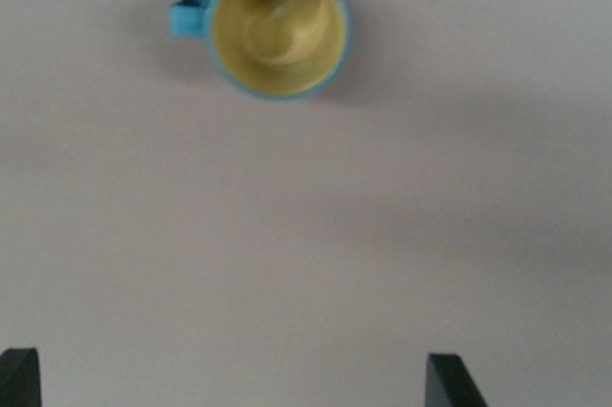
Measured from the fingertips, the cup at column 272, row 27 is 13.3 inches away.
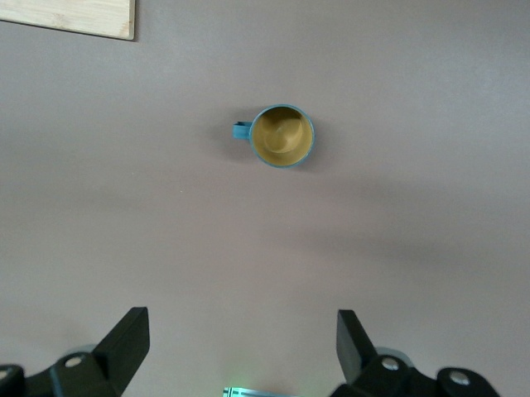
Measured from the fingertips, the cup at column 280, row 134 is 14.9 inches away.
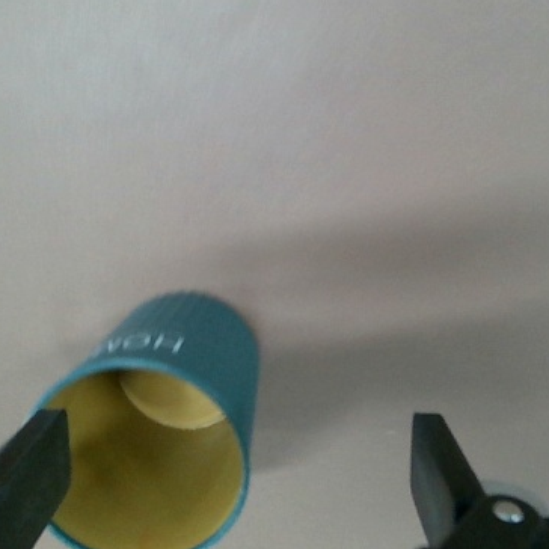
Measured from the fingertips, the cup at column 159, row 403 is 5.7 inches away.
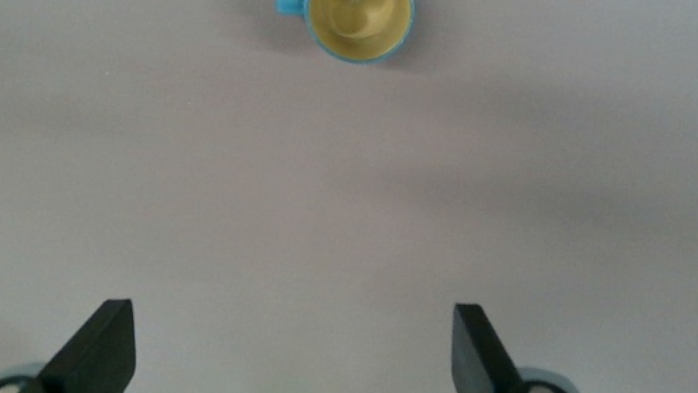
Measured from the fingertips, the cup at column 356, row 6 is 14.9 inches away.
